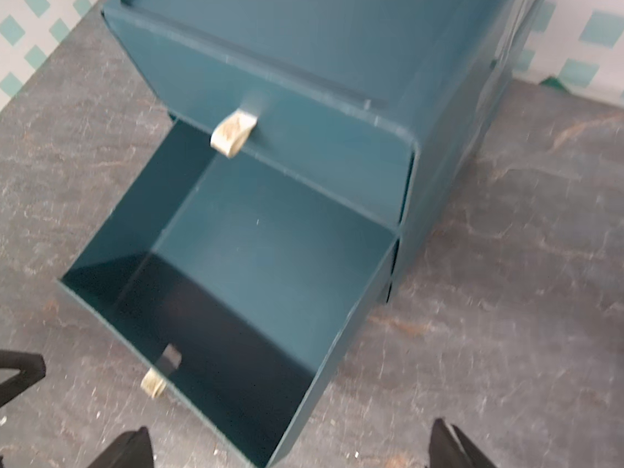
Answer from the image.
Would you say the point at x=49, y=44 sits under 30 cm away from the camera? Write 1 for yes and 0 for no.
0

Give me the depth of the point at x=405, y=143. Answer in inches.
Depth: 5.6 in.

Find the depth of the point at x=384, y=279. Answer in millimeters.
The depth is 243 mm.

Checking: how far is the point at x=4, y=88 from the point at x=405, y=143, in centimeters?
Around 70.5 cm.

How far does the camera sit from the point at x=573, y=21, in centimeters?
About 38.5 cm from the camera.

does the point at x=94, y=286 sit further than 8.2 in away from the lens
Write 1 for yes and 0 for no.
1

